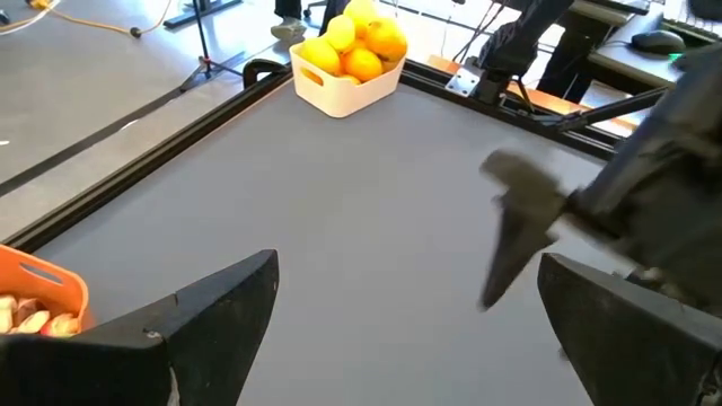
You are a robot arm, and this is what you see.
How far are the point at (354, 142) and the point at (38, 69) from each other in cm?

259.4 cm

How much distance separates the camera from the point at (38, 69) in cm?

217.5 cm

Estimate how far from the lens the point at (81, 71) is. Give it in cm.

220.6 cm

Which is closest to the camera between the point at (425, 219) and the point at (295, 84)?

The point at (425, 219)

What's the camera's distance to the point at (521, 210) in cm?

21.2 cm

